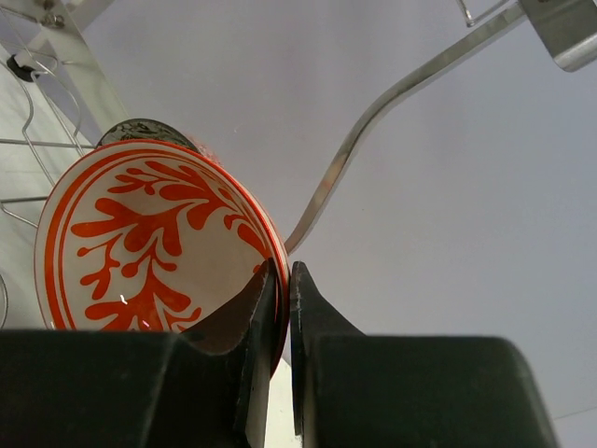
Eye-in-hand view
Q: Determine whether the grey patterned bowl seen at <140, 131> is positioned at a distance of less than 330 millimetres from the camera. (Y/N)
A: Y.
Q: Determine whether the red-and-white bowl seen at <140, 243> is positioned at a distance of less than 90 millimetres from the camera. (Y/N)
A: N.
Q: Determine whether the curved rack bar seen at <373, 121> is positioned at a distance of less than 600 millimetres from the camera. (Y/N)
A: Y.
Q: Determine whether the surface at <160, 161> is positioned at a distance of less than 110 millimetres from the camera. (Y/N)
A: N.
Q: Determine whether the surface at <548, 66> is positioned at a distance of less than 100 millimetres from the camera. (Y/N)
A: N.
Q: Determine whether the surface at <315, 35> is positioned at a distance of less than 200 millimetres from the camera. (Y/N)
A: N.
